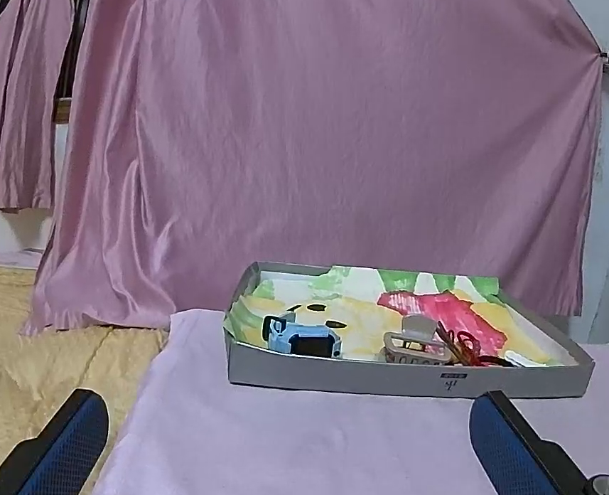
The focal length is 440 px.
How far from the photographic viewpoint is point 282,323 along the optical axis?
1.298 ft

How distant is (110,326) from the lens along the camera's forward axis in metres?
0.852

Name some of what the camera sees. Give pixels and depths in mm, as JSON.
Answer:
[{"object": "blue watch", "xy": [304, 340], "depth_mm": 342}, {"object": "pink curtain", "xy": [311, 59], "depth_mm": 1112}, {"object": "grey shallow tray", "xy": [340, 382], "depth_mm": 333}]

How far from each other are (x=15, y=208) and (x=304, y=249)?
38.50 inches

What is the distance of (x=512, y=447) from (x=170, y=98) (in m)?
1.129

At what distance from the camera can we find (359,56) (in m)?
1.121

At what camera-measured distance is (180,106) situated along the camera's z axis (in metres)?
1.059

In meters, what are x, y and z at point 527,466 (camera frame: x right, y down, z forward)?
(0.049, 0.046, 0.077)

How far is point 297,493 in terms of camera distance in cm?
22.3

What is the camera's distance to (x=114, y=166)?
3.382 feet

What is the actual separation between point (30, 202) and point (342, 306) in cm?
126.2

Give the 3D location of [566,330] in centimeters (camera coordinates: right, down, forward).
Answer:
(99.2, 29.8, 141.5)

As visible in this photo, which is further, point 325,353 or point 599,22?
point 599,22

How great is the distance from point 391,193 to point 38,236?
1203 mm

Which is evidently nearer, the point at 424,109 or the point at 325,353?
the point at 325,353

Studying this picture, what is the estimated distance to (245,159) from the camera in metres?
1.129

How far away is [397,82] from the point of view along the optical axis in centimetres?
113.6

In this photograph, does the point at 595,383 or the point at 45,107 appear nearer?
the point at 595,383
